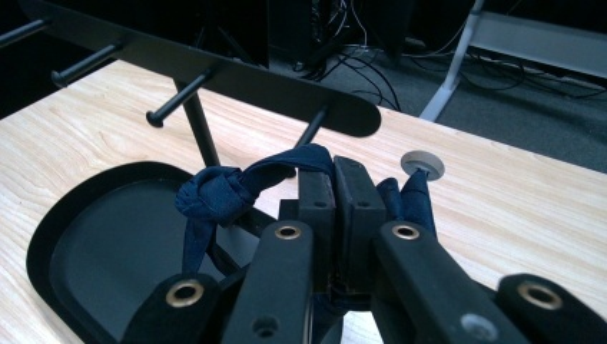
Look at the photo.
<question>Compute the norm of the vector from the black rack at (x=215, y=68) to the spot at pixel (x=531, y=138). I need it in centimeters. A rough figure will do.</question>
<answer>~156 centimeters</answer>
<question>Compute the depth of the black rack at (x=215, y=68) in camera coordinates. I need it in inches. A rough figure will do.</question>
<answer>~6 inches</answer>
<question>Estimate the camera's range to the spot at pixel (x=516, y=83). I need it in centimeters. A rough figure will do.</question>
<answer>~161 centimeters</answer>
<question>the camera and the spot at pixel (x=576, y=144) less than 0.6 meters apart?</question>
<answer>No</answer>
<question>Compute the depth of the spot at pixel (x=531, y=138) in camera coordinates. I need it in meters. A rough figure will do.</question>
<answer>~1.33 meters</answer>
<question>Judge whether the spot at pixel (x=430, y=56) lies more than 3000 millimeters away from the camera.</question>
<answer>No</answer>
